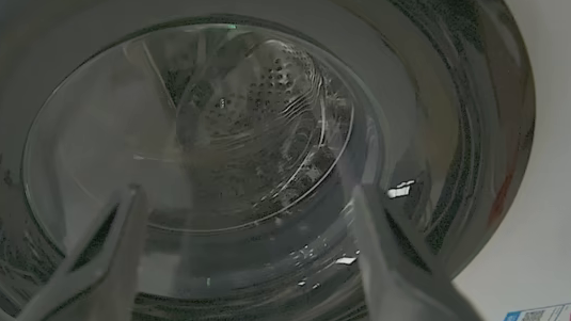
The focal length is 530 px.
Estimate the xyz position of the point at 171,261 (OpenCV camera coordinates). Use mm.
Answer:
(-116, 103, 524)

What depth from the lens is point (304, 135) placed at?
482 millimetres

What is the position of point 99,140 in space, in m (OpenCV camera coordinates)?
(-0.156, -0.017, 0.432)

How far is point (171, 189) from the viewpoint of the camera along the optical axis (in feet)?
1.605

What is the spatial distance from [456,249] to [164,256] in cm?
27.9

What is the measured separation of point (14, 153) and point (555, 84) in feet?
1.420

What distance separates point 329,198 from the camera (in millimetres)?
516

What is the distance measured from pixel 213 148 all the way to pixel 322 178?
11.0 cm

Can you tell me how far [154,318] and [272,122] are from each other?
0.756ft

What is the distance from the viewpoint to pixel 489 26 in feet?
1.180

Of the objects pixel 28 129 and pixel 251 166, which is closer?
pixel 28 129

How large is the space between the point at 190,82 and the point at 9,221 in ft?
0.607

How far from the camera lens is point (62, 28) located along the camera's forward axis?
302 millimetres

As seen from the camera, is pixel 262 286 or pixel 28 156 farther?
pixel 262 286

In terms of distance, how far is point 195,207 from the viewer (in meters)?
0.510

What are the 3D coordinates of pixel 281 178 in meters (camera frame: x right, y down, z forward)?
(-0.005, 0.018, 0.511)

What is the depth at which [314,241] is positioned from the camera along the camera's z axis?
53.2cm

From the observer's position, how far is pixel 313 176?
511mm

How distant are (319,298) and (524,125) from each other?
9.86 inches

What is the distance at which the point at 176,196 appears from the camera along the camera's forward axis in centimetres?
49.6

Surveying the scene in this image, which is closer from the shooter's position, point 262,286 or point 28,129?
point 28,129
